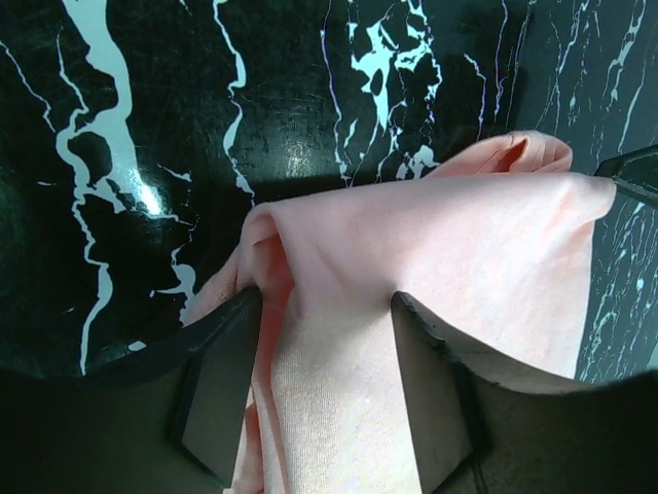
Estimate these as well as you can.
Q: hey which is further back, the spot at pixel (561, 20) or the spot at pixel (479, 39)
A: Probably the spot at pixel (561, 20).
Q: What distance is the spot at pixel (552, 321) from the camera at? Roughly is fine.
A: Maybe 24cm.
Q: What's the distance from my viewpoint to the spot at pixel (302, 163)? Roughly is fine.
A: It's 15cm away.
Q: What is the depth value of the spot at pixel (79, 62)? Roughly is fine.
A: I'd estimate 10cm.
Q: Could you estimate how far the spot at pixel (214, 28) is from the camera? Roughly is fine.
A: The depth is 12cm.
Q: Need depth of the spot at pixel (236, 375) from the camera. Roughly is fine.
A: Close to 12cm.
